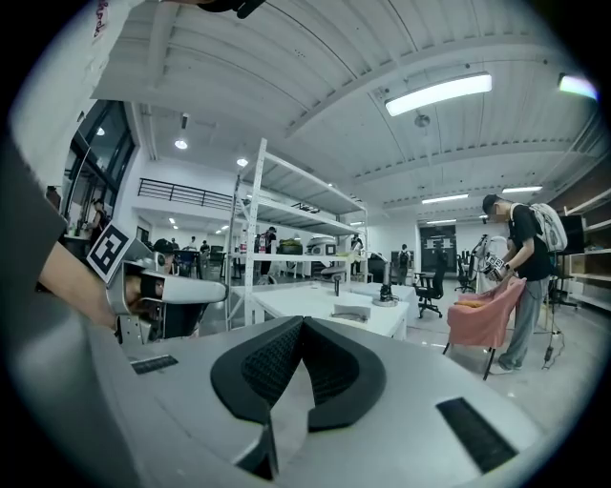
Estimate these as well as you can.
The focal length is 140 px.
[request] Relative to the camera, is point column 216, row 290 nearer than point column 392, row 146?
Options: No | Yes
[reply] Yes
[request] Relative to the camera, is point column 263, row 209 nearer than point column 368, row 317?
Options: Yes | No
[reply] No
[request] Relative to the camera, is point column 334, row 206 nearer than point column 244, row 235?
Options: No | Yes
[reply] No
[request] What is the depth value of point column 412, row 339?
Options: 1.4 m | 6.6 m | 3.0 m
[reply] 1.4 m
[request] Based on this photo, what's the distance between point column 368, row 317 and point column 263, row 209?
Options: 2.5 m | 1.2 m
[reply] 1.2 m
